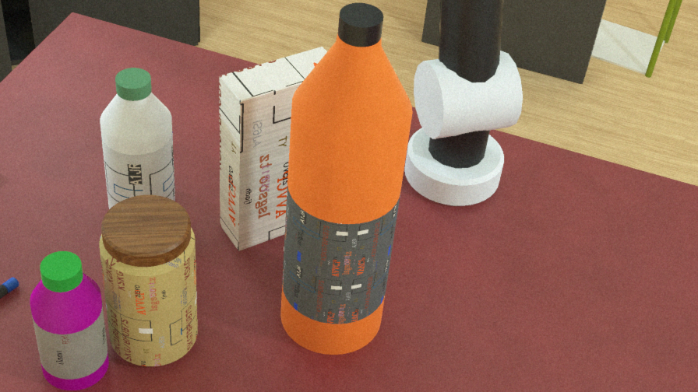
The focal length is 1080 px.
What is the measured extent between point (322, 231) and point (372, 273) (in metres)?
0.067

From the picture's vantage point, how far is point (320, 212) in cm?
80.2

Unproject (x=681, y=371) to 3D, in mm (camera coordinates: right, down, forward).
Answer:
(285, 151, 927)

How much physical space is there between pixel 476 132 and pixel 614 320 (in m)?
0.214

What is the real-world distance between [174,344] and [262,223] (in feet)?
0.523

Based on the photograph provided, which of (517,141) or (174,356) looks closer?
(174,356)

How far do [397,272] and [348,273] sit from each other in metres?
0.150

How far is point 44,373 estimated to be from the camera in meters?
0.865

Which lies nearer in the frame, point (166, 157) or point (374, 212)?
point (374, 212)

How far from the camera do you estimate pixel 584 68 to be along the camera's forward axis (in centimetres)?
246.2

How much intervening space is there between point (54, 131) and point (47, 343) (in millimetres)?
326

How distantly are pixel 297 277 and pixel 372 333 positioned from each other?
97mm

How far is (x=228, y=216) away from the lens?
3.225 ft

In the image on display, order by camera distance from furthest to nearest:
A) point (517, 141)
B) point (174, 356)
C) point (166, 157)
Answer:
1. point (517, 141)
2. point (166, 157)
3. point (174, 356)

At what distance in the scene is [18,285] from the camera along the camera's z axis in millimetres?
933

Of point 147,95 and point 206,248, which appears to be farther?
point 206,248

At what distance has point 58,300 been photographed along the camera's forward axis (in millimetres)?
803

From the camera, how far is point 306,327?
2.938 feet

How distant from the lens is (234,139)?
908 millimetres

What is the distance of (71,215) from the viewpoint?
1.007 meters

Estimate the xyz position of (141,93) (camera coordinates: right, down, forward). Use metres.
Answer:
(-0.177, -0.087, 0.920)

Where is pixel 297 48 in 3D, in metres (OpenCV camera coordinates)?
(-0.121, -0.344, 2.512)

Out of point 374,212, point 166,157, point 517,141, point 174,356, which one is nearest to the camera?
point 374,212
